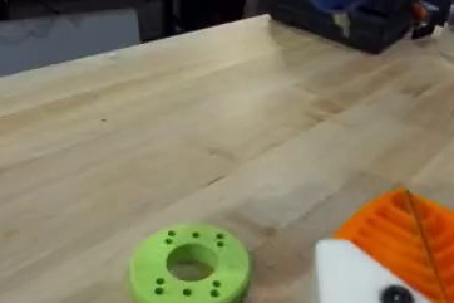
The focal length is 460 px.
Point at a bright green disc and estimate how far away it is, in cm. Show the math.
Pixel: (188, 298)
Edges: (129, 275), (250, 275)
Size in pixels = 250 - 129 = 121 px
Physical size ≈ 8.6 cm
Depth = focal length * physical size / size in pixels = 460 * 8.6 / 121 = 32.7 cm
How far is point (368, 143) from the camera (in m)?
0.55
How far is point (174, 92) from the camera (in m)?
0.59
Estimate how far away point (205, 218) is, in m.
0.41
